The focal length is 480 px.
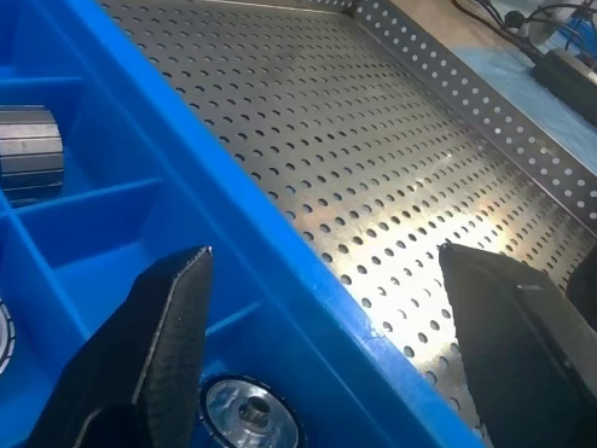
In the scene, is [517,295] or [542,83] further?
[542,83]

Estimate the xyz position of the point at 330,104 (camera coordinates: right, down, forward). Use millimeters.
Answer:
(24, -90, 359)

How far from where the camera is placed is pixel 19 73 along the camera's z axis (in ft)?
0.667

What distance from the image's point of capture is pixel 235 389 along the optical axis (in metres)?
0.139

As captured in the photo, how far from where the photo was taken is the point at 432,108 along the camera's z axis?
0.465 m

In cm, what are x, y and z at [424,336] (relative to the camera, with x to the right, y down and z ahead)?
(6.3, 5.6, 23.9)

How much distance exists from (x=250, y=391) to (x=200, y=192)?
0.065m

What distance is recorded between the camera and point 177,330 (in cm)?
7.7

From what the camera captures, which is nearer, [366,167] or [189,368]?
[189,368]

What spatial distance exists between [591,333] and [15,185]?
0.164m

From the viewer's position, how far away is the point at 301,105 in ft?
1.100

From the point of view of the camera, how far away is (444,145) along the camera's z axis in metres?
0.417

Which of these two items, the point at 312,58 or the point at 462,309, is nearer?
the point at 462,309

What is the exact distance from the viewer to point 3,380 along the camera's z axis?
129 millimetres

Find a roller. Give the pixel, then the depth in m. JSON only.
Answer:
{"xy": [250, 422], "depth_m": 0.132}

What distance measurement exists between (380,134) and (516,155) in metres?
0.187

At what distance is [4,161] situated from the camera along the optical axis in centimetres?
14.7

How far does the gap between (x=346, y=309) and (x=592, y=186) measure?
0.406 m
